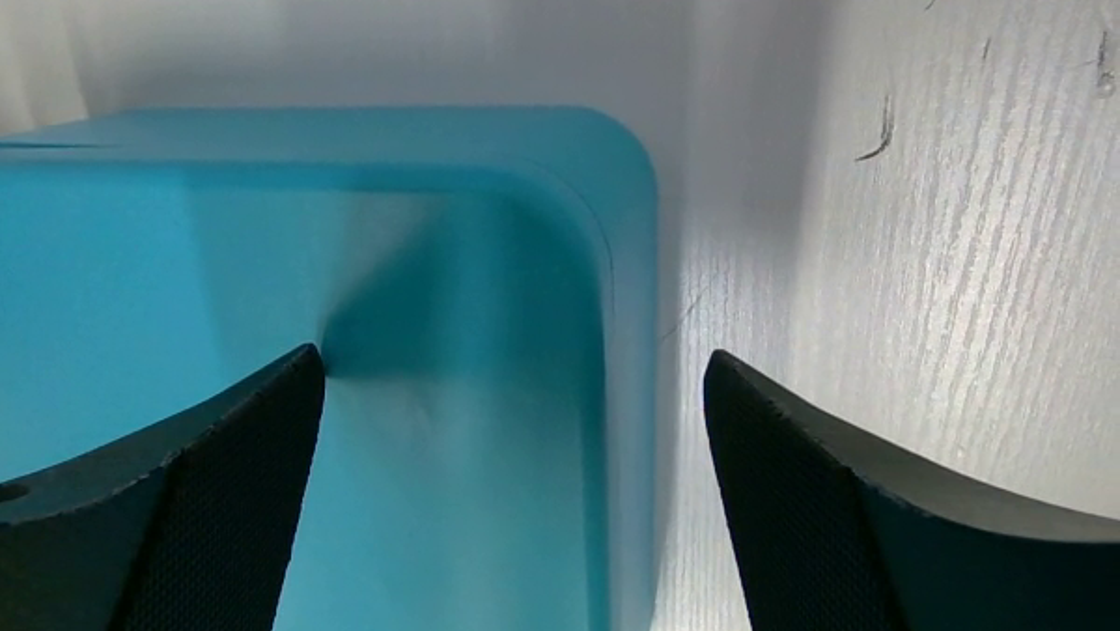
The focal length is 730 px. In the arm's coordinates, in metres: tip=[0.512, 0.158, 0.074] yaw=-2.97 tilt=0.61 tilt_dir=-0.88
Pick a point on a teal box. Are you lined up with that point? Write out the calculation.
Teal box: at (126, 260)
Where the gripper would land if lowered straight down: (511, 361)
Error right in the image ≈ -0.083 m
Error up in the image ≈ 0.016 m
Image right, in the arm's axes = (cos(yaw), sin(yaw)) = (cos(-2.97), sin(-2.97)) = (-0.985, -0.171)
Image up, in the arm's axes = (-sin(yaw), cos(yaw)) = (0.171, -0.985)
Move = error right · image right + error up · image up = -0.083 · (-0.985, -0.171) + 0.016 · (0.171, -0.985) = (0.084, -0.002) m
Goal = tip + move = (0.512, 0.158) + (0.084, -0.002) = (0.596, 0.156) m
Distance to move = √(0.084² + (-0.002)²) = 0.084 m
Lined up (within 0.02 m)? 0.084 ≥ 0.02, so no
